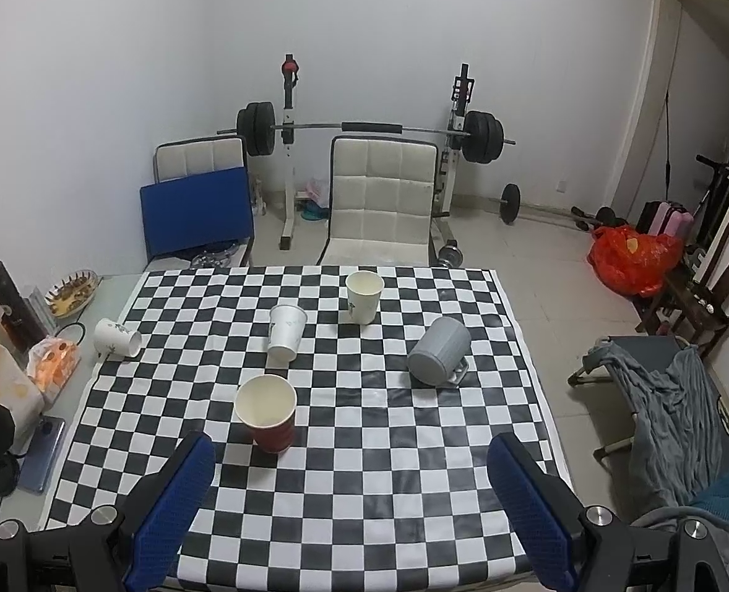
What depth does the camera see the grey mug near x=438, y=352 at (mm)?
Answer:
Maybe 633 millimetres.
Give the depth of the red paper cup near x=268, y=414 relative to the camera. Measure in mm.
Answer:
I'd say 506 millimetres.
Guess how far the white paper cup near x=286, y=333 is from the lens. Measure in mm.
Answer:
The depth is 674 millimetres.
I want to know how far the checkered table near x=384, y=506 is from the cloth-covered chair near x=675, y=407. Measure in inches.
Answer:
Estimated: 58.3 inches.
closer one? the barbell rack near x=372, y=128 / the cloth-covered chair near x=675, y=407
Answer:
The cloth-covered chair.
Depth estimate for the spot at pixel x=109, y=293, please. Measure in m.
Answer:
0.821 metres or so.
